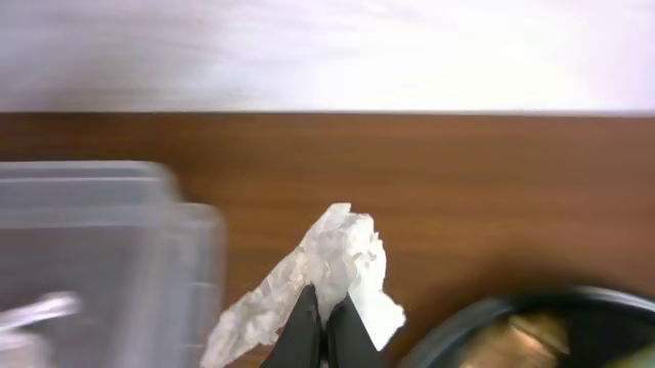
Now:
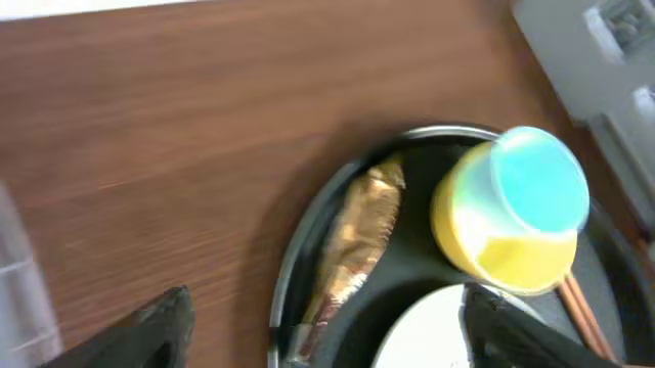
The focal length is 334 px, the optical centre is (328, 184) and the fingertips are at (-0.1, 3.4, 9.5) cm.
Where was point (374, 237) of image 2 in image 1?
out of view
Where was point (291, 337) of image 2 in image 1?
out of view
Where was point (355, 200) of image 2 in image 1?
[492, 345]
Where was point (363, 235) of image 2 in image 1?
out of view
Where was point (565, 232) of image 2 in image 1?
out of view
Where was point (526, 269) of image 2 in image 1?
out of view
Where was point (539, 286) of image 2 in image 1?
out of view
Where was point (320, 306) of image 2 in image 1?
out of view
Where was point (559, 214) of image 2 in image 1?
out of view
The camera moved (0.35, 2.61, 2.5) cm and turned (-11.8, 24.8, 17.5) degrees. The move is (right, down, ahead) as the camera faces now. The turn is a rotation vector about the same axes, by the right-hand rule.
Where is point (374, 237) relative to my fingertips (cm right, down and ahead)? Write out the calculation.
In image 1: out of view, so can't triangulate
Estimated depth ≈ 24.7 cm
Right of the camera = (x − centre x) × depth / focal length = (374 − 328) × 24.7 / 334 = 3.4 cm
Down from the camera = (y − centre y) × depth / focal length = (237 − 184) × 24.7 / 334 = 3.9 cm
Offset = (right, down, depth) − fingertips = (3.4, 3.9, 24.7) − (-0.1, 3.4, 9.5) = (3.5, 0.5, 15.2) cm
Would the fingertips close on that exact spot? no
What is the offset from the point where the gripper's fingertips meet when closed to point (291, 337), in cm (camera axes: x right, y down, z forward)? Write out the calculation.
In image 1: out of view, so can't triangulate
Estimated depth ≈ 23.3 cm
Right of the camera ≈ -2.7 cm
Down from the camera ≈ 10.8 cm
Offset = (right, down, depth) − fingertips = (-2.7, 10.8, 23.3) − (-0.1, 3.4, 9.5) = (-2.6, 7.4, 13.8) cm
Would the fingertips close on that exact spot? no
